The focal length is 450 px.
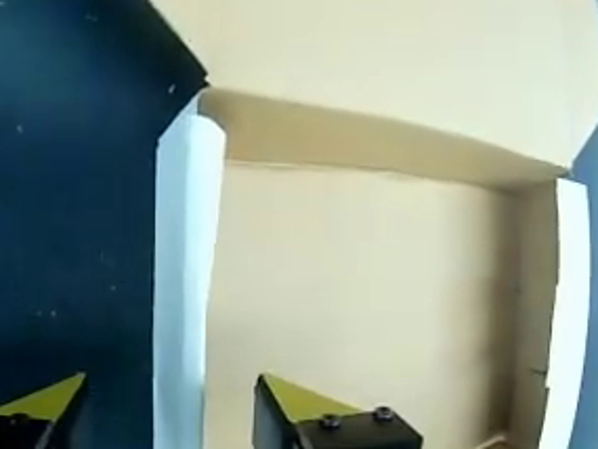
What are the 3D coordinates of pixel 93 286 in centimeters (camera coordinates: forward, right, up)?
(12.1, -6.1, -1.9)

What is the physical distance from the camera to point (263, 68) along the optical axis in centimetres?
10.5

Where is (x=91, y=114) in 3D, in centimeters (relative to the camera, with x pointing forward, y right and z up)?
(12.3, -6.3, 3.5)

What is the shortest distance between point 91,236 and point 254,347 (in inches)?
2.60

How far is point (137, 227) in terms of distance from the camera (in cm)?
12.8

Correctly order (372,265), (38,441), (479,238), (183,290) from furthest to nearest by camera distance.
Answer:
(479,238) → (372,265) → (183,290) → (38,441)

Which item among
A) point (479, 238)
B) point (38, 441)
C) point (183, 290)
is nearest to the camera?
point (38, 441)

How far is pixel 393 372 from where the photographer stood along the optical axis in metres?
0.18

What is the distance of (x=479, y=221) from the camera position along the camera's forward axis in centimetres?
20.3

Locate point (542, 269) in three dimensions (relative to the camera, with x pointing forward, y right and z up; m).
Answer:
(0.210, 0.132, -0.023)

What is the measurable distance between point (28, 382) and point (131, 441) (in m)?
0.04

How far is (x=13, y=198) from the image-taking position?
0.11 meters

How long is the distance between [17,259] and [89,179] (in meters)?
0.03

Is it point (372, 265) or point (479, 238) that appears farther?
point (479, 238)

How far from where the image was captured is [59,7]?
11.8cm

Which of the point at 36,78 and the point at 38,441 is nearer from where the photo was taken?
the point at 38,441

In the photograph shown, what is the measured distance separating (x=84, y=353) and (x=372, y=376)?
110 mm

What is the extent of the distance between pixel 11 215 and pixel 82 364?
0.05 m

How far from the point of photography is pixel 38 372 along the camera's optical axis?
0.364 ft

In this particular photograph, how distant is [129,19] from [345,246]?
111 mm

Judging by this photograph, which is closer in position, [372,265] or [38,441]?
[38,441]

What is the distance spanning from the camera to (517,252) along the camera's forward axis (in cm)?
22.0

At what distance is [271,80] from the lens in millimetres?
107
